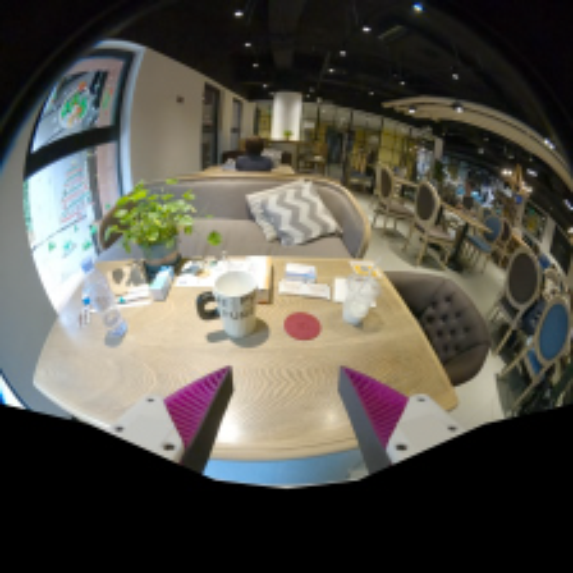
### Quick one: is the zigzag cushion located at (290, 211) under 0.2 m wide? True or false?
False

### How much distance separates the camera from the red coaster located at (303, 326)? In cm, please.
54.0 cm

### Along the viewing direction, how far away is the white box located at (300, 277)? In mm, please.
686 mm

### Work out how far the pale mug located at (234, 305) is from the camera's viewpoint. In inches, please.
16.7 in

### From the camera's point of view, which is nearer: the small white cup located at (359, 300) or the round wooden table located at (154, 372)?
The round wooden table

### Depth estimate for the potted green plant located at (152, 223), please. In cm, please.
53.3 cm

